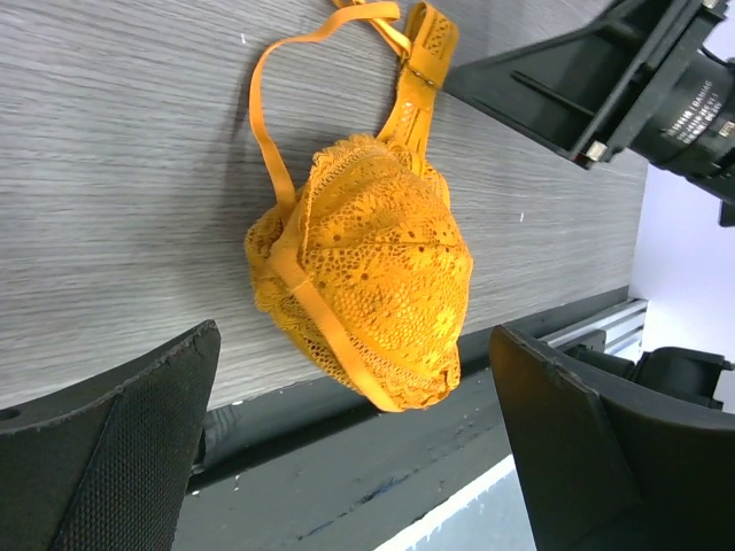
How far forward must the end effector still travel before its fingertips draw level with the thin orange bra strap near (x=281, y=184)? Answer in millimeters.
72 mm
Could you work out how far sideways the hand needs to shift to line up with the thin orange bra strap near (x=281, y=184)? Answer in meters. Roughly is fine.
left by 0.03 m
